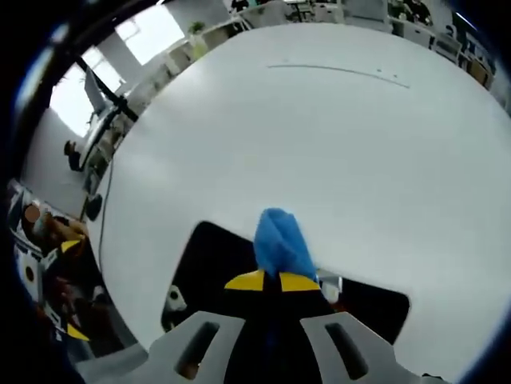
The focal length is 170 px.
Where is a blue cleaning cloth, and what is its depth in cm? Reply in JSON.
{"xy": [281, 250], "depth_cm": 11.1}
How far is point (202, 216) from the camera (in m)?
0.181
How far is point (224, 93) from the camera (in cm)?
28.4
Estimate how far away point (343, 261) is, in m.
0.123
